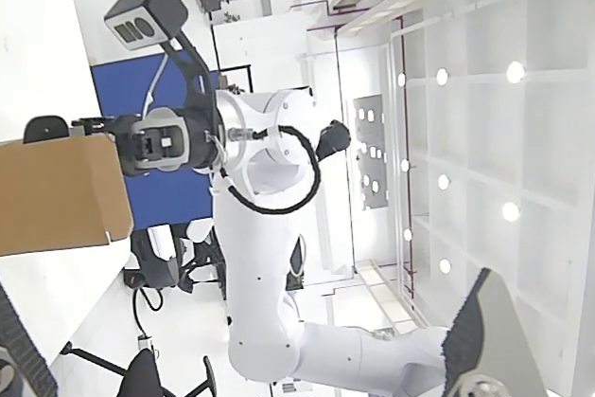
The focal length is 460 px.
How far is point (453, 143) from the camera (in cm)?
662.8
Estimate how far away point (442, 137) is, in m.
6.820
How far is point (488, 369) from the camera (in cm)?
8.9
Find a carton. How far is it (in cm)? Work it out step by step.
Location: (11, 203)
Endpoints: (3, 143), (15, 254)
Apparent size = √((15 − 3)² + (254 − 143)²) = 112 px
True size ≈ 8.5 cm
Distance from the camera = focal length × true size / apparent size = 460 × 8.5 / 112 = 34.9 cm
